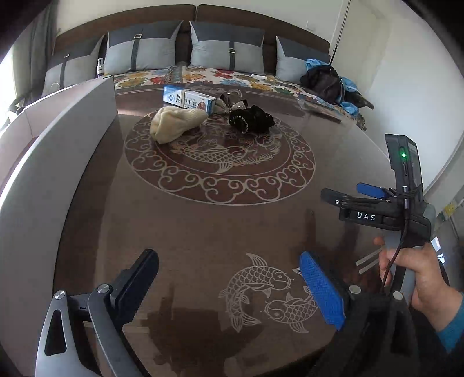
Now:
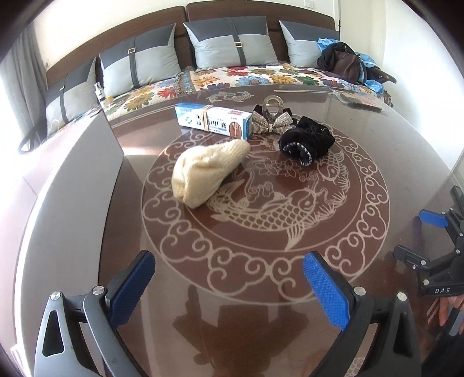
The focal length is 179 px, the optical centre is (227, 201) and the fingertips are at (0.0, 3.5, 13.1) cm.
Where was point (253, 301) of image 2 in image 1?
[186, 197]
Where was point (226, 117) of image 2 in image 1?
[197, 97]
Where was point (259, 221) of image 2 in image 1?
[201, 157]
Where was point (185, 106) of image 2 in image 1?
[171, 87]
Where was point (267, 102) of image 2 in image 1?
[230, 92]
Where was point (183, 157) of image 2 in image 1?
[162, 109]
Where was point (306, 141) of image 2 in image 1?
[247, 117]
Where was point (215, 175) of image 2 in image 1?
[179, 124]
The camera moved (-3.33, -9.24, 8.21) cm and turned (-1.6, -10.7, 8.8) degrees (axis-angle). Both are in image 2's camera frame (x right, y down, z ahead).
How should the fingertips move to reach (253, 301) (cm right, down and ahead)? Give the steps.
In image 1: (186, 197)
Lens distortion: too large to triangulate
Depth by eye ≈ 13.6 cm
Right of the camera ≈ 2.3 cm
Down from the camera ≈ 8.6 cm
Offset = (right, down, depth) - fingertips = (2.3, 8.6, 13.6) - (0.0, 3.5, 13.1) = (2.3, 5.1, 0.5) cm
Between the fingers? no
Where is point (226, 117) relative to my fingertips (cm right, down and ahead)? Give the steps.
In image 1: (197, 97)
Lens distortion: too large to triangulate
Depth by eye ≈ 24.8 cm
Right of the camera ≈ -0.1 cm
Down from the camera ≈ -12.7 cm
Offset = (right, down, depth) - fingertips = (-0.1, -12.7, 24.8) - (0.0, 3.5, 13.1) = (-0.1, -16.2, 11.7) cm
Between the fingers? no
